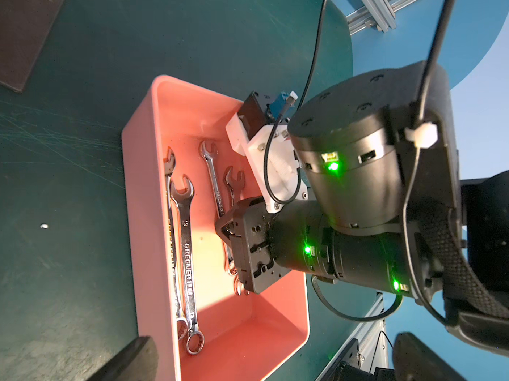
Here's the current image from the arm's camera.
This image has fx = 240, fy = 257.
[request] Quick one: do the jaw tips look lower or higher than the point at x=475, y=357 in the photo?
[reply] higher
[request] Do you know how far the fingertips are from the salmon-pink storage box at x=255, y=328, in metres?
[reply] 0.223
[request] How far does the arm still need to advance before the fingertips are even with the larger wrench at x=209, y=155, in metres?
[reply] 0.200
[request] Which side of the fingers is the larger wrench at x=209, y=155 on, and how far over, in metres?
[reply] left by 0.077
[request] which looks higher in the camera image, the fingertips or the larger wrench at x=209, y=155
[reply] the larger wrench at x=209, y=155
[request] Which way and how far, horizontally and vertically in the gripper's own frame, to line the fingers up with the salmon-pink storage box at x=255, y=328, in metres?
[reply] left by 0.026 and down by 0.181
